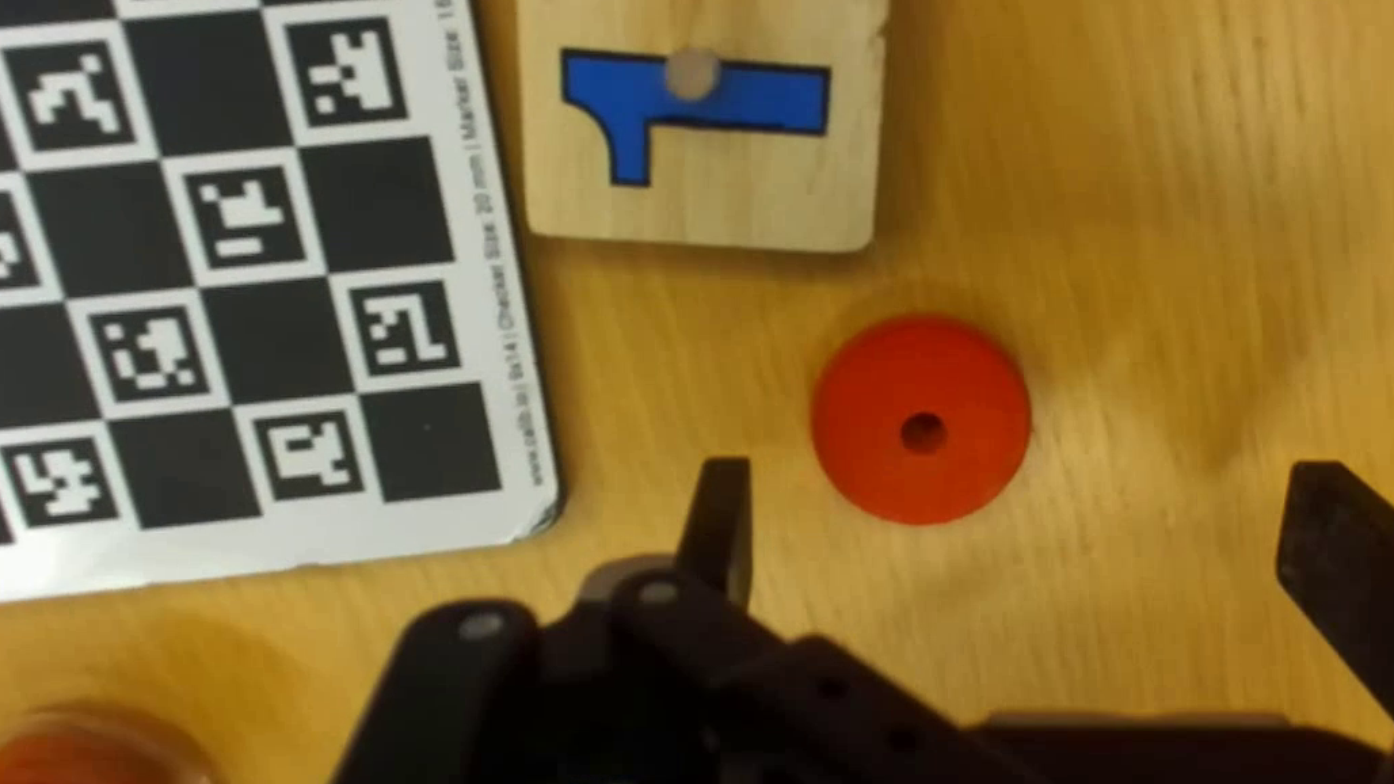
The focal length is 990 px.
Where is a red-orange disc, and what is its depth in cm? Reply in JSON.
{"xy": [921, 414], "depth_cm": 16.8}
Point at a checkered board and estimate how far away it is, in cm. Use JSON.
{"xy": [252, 407], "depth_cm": 16.2}
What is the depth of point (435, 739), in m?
0.09
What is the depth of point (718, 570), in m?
0.12
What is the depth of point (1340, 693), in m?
0.19
